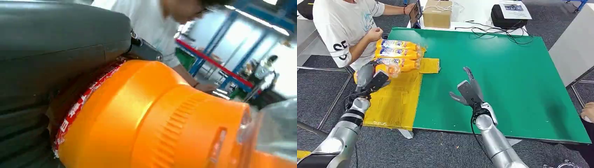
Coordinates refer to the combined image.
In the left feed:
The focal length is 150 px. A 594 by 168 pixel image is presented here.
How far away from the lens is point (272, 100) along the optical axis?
4.926 feet

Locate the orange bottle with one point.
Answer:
[150, 118]
